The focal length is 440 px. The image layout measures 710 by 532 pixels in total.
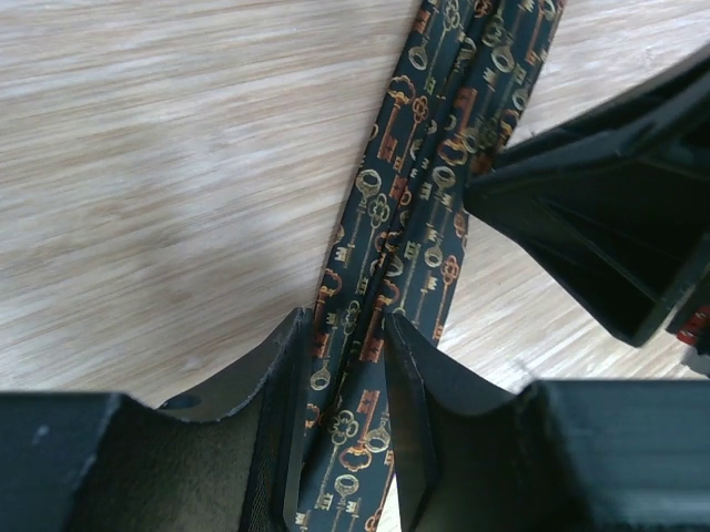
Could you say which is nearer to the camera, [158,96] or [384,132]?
[158,96]

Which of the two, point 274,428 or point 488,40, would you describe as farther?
point 488,40

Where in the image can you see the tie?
(433, 178)

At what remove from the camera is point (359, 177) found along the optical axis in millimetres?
156

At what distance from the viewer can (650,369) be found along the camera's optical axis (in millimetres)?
260

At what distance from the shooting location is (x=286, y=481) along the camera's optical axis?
9.3cm

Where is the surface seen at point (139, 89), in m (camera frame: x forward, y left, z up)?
(0.123, 0.062, 0.051)

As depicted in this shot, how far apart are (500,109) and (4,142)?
0.163 metres

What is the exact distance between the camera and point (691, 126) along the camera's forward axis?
0.090 metres

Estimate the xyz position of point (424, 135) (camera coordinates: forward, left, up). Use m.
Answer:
(0.165, -0.026, 0.050)

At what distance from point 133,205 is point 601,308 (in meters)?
0.147

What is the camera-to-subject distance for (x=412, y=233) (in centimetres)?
15.9

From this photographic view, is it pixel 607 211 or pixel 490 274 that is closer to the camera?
pixel 607 211

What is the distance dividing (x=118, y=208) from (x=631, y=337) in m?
0.157

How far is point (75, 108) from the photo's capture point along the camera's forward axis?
0.117 metres

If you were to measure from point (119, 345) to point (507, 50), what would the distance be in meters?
0.174

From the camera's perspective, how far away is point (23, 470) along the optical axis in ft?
0.099

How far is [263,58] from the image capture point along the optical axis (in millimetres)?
139
